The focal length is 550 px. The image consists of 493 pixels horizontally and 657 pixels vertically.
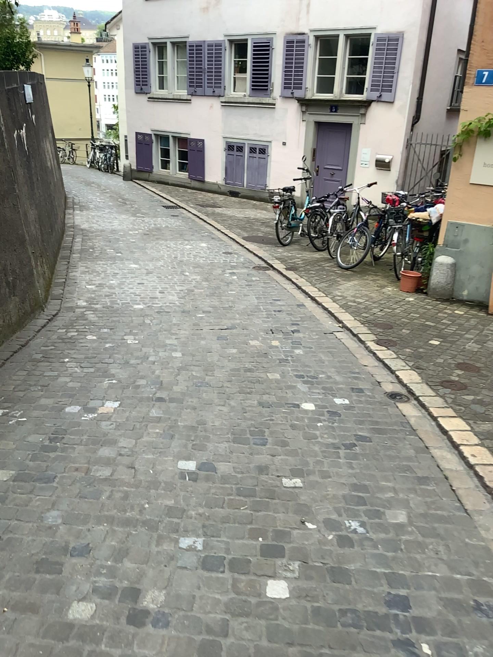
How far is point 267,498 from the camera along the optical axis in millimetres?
2617

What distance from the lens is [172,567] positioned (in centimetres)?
211

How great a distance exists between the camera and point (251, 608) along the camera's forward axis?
194 cm

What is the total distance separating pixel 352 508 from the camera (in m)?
2.59

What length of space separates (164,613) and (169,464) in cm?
99

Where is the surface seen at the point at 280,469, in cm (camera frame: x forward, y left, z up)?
(287, -18, -78)

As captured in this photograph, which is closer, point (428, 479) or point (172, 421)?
point (428, 479)

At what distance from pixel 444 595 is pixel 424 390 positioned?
82.2 inches

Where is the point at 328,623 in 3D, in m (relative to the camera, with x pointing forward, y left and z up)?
(1.90, -0.29, -1.06)

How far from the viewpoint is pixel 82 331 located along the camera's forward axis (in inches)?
187

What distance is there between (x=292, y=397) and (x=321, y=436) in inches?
21.7

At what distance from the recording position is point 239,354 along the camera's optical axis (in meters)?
4.50

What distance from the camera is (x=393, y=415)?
143 inches

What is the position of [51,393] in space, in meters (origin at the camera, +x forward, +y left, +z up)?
(3.58, 1.27, -0.47)

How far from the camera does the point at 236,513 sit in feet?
8.14

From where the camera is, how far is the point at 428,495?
2750 mm

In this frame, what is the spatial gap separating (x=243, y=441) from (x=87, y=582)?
1.31 m

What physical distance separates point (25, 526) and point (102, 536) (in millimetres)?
330

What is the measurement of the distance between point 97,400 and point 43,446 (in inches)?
24.8
